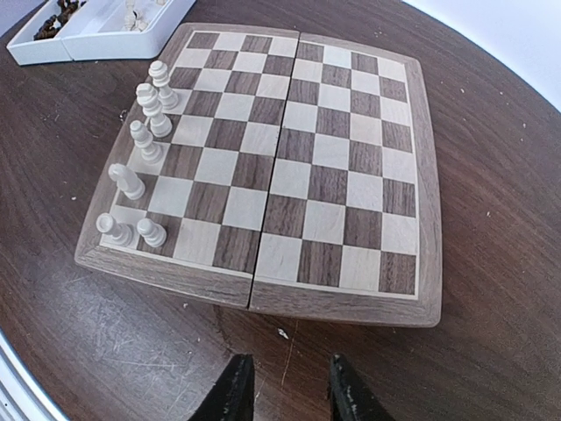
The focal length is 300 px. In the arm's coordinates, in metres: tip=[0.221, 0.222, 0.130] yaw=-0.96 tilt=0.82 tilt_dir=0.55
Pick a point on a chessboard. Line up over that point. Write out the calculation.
Chessboard: pixel (291, 193)
Where the gripper would land: (278, 346)
Gap right in the picture ≈ 0.009 m
Gap up in the picture ≈ 0.111 m
Picture right, in the arm's axes = (cos(yaw), sin(yaw)) = (cos(-0.96), sin(-0.96)) = (0.574, -0.819)
Picture up, in the arm's axes = (-sin(yaw), cos(yaw)) = (0.819, 0.574)
Move = gap right * picture right + gap up * picture up = 0.009 * (0.574, -0.819) + 0.111 * (0.819, 0.574) = (0.096, 0.056) m
Goal = tip + move = (0.221, 0.222) + (0.096, 0.056) = (0.317, 0.278) m
Length of the move = sqrt(0.096^2 + 0.056^2) = 0.111 m
Lined up before the move (within 0.02 m)? 0.111 >= 0.02, so no
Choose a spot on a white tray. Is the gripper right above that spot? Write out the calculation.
White tray: pixel (94, 34)
Where the gripper would land: (278, 346)
Gap right in the picture ≈ -0.222 m
Gap up in the picture ≈ 0.309 m
Picture right, in the arm's axes = (cos(yaw), sin(yaw)) = (cos(-0.96), sin(-0.96)) = (0.574, -0.819)
Picture up, in the arm's axes = (-sin(yaw), cos(yaw)) = (0.819, 0.574)
Move = gap right * picture right + gap up * picture up = -0.222 * (0.574, -0.819) + 0.309 * (0.819, 0.574) = (0.126, 0.359) m
Goal = tip + move = (0.221, 0.222) + (0.126, 0.359) = (0.347, 0.581) m
Length of the move = sqrt(0.126^2 + 0.359^2) = 0.380 m
Lined up (within 0.02 m)? 0.380 >= 0.02, so no
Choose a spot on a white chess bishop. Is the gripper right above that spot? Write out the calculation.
White chess bishop: pixel (121, 174)
Where the gripper would land: (278, 346)
Gap right in the picture ≈ -0.108 m
Gap up in the picture ≈ 0.106 m
Picture right, in the arm's axes = (cos(yaw), sin(yaw)) = (cos(-0.96), sin(-0.96)) = (0.574, -0.819)
Picture up, in the arm's axes = (-sin(yaw), cos(yaw)) = (0.819, 0.574)
Move = gap right * picture right + gap up * picture up = -0.108 * (0.574, -0.819) + 0.106 * (0.819, 0.574) = (0.025, 0.149) m
Goal = tip + move = (0.221, 0.222) + (0.025, 0.149) = (0.246, 0.371) m
Length of the move = sqrt(0.025^2 + 0.149^2) = 0.151 m
Lined up (within 0.02 m)? 0.151 >= 0.02, so no
